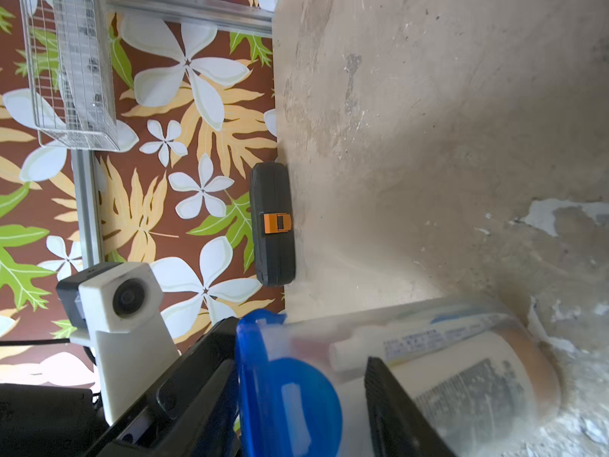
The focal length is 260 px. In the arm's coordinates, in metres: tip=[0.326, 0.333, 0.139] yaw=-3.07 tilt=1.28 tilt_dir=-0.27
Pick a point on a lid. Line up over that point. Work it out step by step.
Lid: pixel (291, 424)
Going straight down, the gripper lands at: (417, 348)
Gap right in the picture ≈ 0.015 m (as if seen from straight overhead; perspective puts the point's pixel left of the landing spot)
Gap up in the picture ≈ -0.003 m
Picture right, in the arm's axes = (cos(yaw), sin(yaw)) = (cos(-3.07), sin(-3.07)) = (-0.997, -0.072)
Picture up, in the arm's axes = (-sin(yaw), cos(yaw)) = (0.072, -0.997)
Move = gap right × picture right + gap up × picture up = 0.015 × (-0.997, -0.072) + (-0.003) × (0.072, -0.997) = (-0.015, 0.002) m
Goal = tip + move = (0.326, 0.333) + (-0.015, 0.002) = (0.311, 0.335) m
Length of the move = √((-0.015)² + 0.002²) = 0.015 m
Lined up before the move (within 0.02 m)? 0.015 < 0.02, so yes
